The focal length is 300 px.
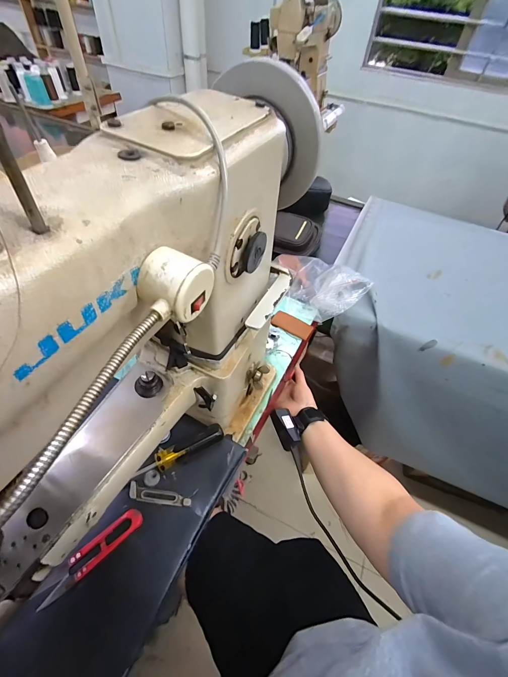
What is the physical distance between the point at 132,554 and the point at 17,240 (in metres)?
0.373

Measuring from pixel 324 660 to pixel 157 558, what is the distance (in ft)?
0.794

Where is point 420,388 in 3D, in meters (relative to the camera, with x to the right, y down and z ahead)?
(0.384, 0.116, 0.699)

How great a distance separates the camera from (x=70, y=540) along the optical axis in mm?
255

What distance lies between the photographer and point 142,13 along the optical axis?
1.932 metres

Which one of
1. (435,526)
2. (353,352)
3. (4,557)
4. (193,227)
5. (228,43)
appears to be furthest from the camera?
(228,43)

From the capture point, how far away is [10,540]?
0.239 m

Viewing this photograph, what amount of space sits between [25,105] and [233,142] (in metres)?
1.879

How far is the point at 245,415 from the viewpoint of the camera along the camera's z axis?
0.479m

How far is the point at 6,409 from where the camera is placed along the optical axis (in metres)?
0.129

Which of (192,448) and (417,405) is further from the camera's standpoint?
(417,405)

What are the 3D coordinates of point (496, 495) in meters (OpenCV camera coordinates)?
(0.673, 0.438, 0.840)

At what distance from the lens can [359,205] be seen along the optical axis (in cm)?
100.9

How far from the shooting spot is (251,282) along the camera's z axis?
0.332 m

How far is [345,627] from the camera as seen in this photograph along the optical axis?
1.381 ft

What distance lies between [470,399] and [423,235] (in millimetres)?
783

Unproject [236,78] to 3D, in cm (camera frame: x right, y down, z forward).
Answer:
(-1.6, -24.0, 27.9)

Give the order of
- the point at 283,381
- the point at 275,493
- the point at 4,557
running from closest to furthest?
the point at 4,557 → the point at 283,381 → the point at 275,493

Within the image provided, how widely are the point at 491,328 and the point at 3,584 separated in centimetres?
141.1

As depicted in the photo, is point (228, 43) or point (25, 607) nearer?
point (25, 607)

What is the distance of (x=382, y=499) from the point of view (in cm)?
38.1

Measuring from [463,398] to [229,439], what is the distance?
1.753ft

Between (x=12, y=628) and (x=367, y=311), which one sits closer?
(x=12, y=628)
